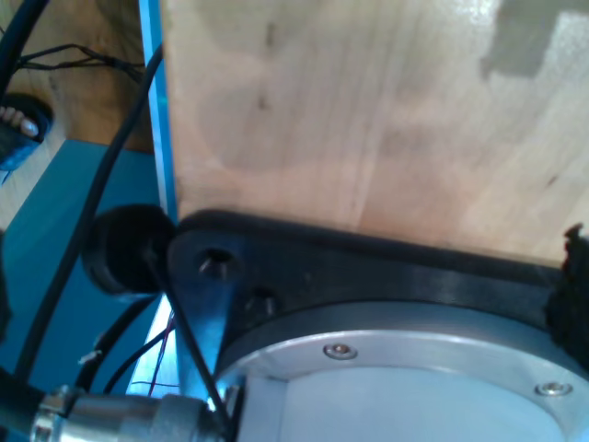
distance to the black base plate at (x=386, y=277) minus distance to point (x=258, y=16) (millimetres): 36
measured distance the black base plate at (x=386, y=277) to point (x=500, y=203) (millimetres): 31
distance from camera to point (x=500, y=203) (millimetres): 121
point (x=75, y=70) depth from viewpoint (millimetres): 1303
